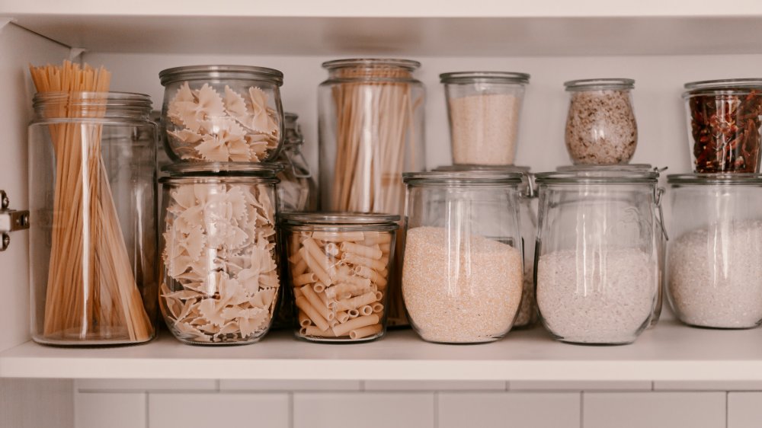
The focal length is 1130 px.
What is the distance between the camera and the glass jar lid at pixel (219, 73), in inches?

40.5 in.

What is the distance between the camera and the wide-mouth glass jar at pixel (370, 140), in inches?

43.3 in.

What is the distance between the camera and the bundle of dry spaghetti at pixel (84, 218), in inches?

39.3 in.

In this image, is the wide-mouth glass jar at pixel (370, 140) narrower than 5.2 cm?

no

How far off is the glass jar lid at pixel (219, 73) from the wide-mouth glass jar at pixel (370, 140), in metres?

It comes to 0.163 m.

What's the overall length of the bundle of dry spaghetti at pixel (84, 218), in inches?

My estimate is 9.8 in.

